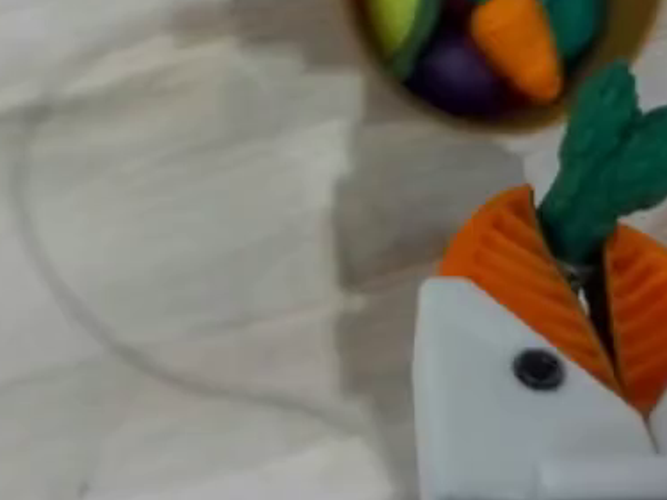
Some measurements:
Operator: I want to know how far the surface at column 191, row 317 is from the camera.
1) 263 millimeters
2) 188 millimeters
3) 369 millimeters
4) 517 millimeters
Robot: 3) 369 millimeters
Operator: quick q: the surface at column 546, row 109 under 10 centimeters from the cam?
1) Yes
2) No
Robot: 2) No
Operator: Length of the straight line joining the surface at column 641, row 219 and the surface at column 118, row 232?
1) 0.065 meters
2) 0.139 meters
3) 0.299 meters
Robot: 3) 0.299 meters
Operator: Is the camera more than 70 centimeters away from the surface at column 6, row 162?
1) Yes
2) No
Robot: 2) No
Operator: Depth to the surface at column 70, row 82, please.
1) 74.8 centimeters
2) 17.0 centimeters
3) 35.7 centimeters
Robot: 3) 35.7 centimeters
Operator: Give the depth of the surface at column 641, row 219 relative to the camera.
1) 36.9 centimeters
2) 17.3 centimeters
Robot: 1) 36.9 centimeters
